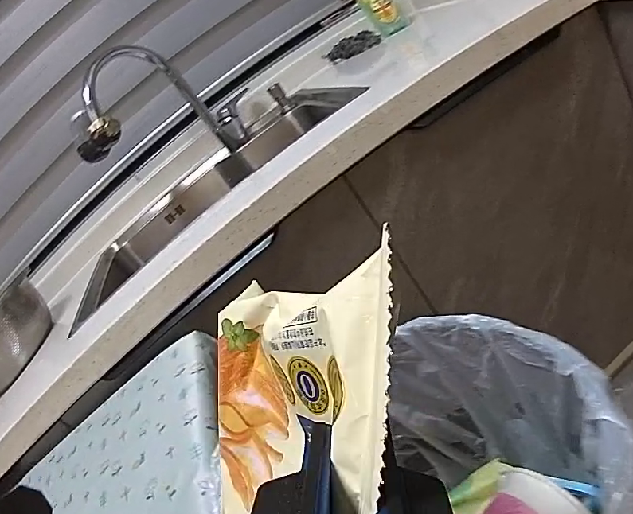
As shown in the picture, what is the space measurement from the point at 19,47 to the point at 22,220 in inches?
16.52

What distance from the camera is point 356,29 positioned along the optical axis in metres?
1.082

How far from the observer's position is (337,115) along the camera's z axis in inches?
25.87

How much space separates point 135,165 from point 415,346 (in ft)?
3.169

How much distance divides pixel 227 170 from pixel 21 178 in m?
0.518

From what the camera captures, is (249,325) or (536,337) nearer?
(249,325)

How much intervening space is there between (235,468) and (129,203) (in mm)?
1007

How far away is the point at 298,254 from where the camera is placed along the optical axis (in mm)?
624

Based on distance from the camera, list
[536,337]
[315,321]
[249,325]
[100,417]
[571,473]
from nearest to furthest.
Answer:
[315,321] < [249,325] < [536,337] < [571,473] < [100,417]

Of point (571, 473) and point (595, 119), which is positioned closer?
point (571, 473)

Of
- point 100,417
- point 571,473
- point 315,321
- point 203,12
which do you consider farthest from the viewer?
point 203,12

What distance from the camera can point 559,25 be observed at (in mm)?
613

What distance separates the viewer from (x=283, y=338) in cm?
14.3

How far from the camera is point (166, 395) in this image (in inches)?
19.12

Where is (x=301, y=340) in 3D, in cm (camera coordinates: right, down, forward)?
(-0.4, 2.2, 13.1)

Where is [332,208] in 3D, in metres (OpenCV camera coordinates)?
(0.019, -0.061, 0.616)

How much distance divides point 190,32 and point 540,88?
2.578 feet

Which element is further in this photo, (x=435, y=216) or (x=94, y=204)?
(x=94, y=204)

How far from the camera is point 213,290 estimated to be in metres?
0.594

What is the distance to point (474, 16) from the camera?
71.9cm

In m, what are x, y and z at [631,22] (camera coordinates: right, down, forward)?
(0.470, -0.380, 0.585)

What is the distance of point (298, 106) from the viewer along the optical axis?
983mm

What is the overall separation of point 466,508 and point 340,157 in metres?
0.411
